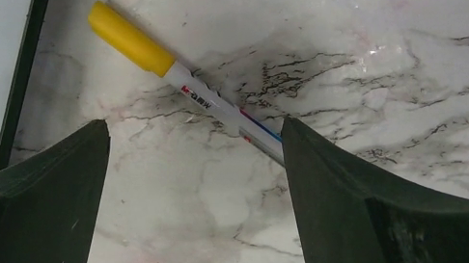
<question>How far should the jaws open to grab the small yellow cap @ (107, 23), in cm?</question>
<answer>1.2 centimeters</answer>
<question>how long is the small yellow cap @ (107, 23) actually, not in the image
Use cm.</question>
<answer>4.1 centimeters</answer>
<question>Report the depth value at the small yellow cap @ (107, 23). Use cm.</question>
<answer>16.1 centimeters</answer>
